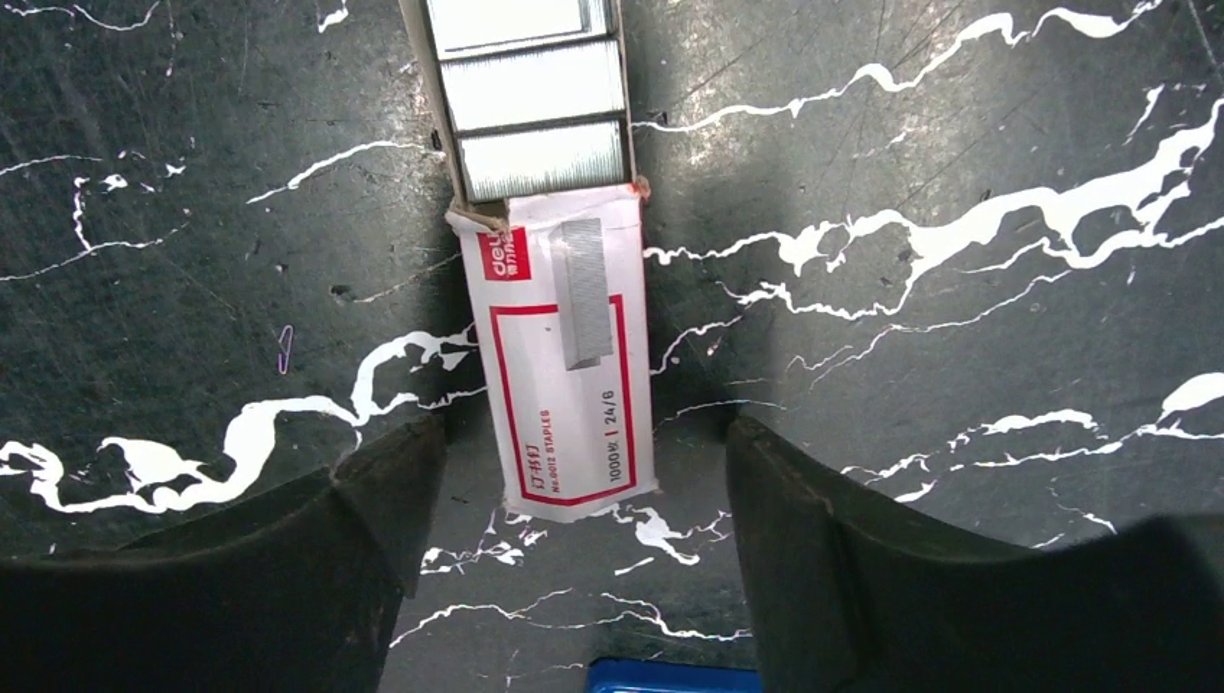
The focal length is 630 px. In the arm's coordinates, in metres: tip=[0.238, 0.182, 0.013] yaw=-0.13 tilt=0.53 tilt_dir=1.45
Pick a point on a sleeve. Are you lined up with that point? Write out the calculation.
Sleeve: at (570, 391)
Going straight down, the gripper lands at: (580, 426)
Gap right in the image: about 0.000 m
Gap up in the image: about 0.018 m
Image right, in the arm's axes = (cos(yaw), sin(yaw)) = (cos(-0.13), sin(-0.13)) = (0.992, -0.130)
Image up, in the arm's axes = (-sin(yaw), cos(yaw)) = (0.130, 0.992)
Move = gap right * image right + gap up * image up = 0.000 * (0.992, -0.130) + 0.018 * (0.130, 0.992) = (0.002, 0.018) m
Target = tip + move = (0.238, 0.182) + (0.002, 0.018) = (0.240, 0.200) m
Length of the move = sqrt(0.002^2 + 0.018^2) = 0.018 m
Lined up (within 0.02 m)? 0.018 < 0.02, so yes
